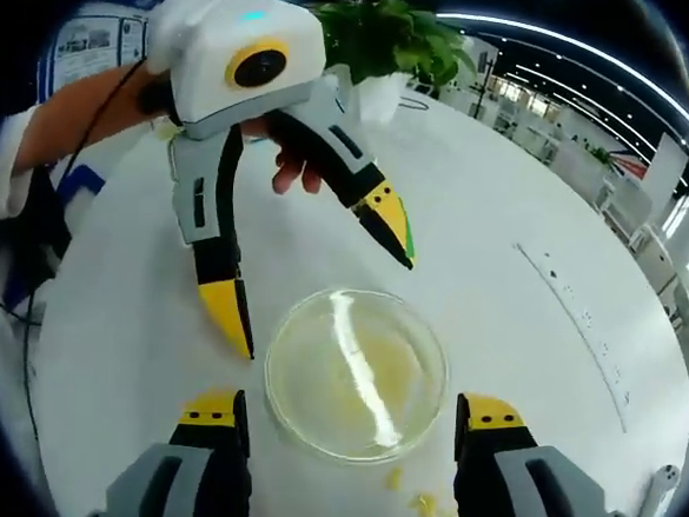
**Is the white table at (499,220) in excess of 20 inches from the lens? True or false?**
False.

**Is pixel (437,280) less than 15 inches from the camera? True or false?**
True.

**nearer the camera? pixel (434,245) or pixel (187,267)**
Pixel (187,267).

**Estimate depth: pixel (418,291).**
7.4 inches.

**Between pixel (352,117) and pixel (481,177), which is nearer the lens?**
Pixel (481,177).

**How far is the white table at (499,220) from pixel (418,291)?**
7.4 inches.

